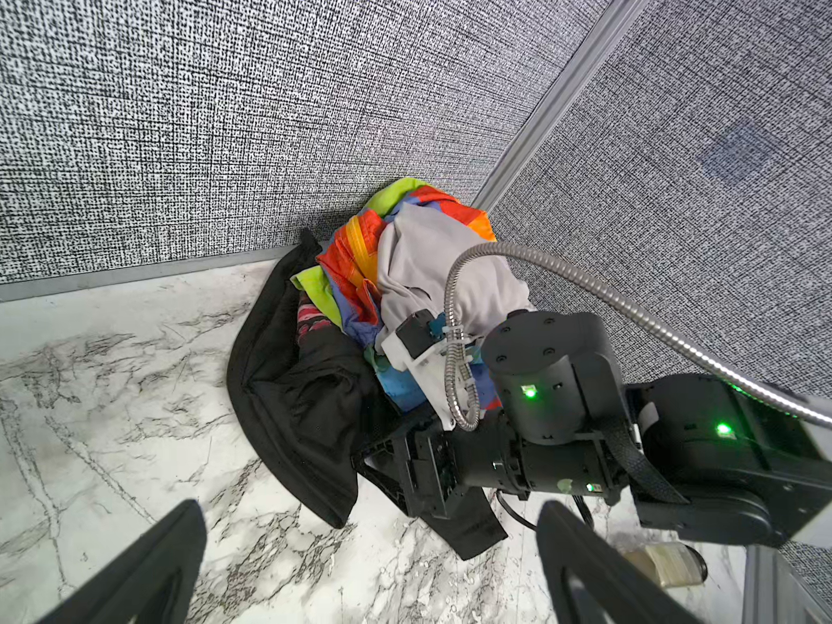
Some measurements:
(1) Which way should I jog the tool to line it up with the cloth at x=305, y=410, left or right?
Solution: Hmm, left.
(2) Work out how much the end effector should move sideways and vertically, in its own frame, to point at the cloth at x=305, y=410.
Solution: You'd move 5.7cm to the left and 13.0cm down.
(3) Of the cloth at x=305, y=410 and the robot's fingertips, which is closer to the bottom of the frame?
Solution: The robot's fingertips are nearer the bottom of the frame than the cloth at x=305, y=410.
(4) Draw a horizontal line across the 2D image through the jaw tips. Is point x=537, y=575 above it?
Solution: No.
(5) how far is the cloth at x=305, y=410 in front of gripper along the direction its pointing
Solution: 19.7cm in the pointing direction.
